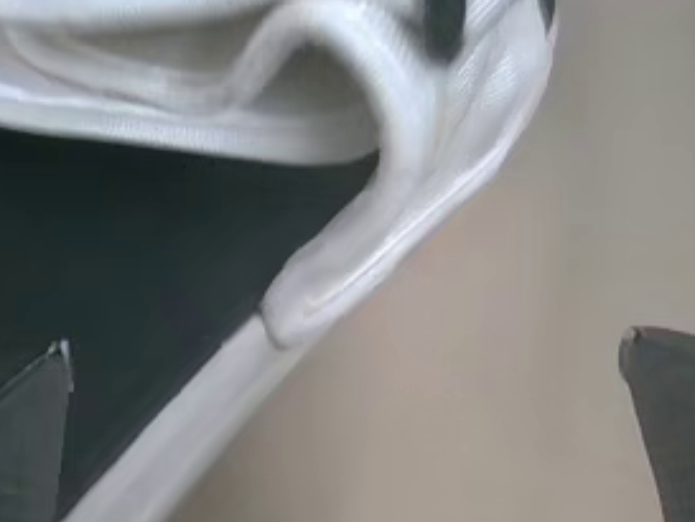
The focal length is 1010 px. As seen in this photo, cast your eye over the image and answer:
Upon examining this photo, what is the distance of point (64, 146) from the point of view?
0.155 m

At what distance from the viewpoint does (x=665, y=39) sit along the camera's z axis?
28.1 cm

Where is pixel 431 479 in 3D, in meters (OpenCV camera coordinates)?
(0.013, 0.035, 0.160)

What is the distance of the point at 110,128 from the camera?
14.5cm

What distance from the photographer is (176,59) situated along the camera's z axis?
0.506 ft

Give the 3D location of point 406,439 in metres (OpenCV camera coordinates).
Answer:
(0.009, 0.029, 0.163)

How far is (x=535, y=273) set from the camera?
0.200 meters

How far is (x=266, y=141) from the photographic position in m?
0.160

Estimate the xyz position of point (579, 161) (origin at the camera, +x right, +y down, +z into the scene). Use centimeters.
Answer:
(5.2, -2.2, 23.1)

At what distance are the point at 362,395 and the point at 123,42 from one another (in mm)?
69

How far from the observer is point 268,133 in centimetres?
15.9

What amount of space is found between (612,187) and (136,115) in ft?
0.395

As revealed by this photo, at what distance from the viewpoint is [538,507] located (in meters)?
0.161

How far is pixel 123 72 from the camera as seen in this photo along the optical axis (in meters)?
0.156
